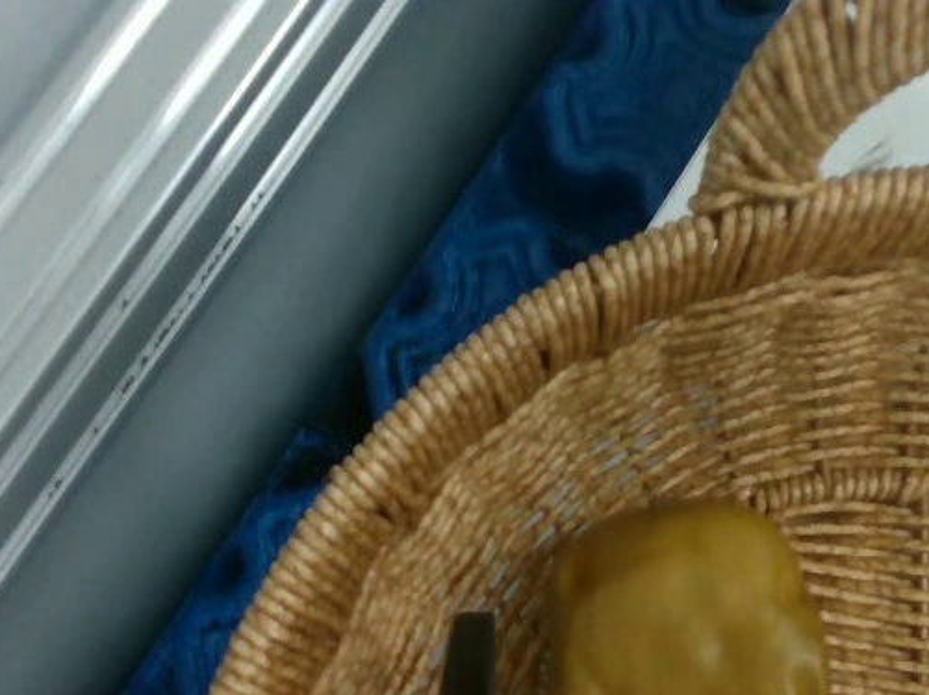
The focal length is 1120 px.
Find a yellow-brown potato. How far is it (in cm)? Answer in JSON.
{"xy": [694, 658], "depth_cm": 20.0}
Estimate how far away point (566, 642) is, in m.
0.21
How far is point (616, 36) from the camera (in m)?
0.56
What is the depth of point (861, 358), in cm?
24.0
